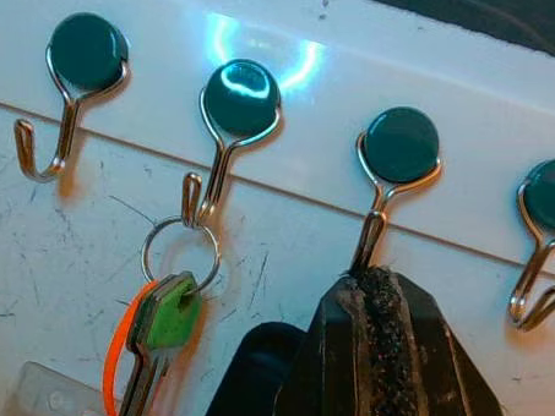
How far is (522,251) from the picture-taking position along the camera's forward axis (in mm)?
122

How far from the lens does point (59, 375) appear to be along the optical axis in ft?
0.47

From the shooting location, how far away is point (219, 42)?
13.6 centimetres

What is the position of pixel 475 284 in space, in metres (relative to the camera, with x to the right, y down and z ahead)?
(0.052, 0.020, 0.125)

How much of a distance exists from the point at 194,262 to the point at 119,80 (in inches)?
2.08

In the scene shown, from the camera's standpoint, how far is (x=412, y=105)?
128 millimetres

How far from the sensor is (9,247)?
0.15 meters

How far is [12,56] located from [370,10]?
98 millimetres

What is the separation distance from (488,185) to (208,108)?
7.5 cm

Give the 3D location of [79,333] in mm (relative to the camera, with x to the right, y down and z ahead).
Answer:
(-56, 36, 143)

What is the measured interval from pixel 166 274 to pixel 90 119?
4.7 centimetres

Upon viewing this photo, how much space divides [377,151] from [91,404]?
0.10 metres

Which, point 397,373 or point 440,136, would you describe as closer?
point 397,373

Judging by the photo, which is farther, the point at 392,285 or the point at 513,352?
the point at 513,352

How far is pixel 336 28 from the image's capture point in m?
0.13

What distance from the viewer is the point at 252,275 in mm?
135

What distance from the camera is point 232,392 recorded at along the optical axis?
12.2cm

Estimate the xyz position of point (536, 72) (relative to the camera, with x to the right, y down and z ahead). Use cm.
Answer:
(6.8, -3.6, 12.6)

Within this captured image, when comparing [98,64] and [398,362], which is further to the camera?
[98,64]

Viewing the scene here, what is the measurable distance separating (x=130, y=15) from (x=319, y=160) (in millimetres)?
64

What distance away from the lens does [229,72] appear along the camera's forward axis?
13.1cm
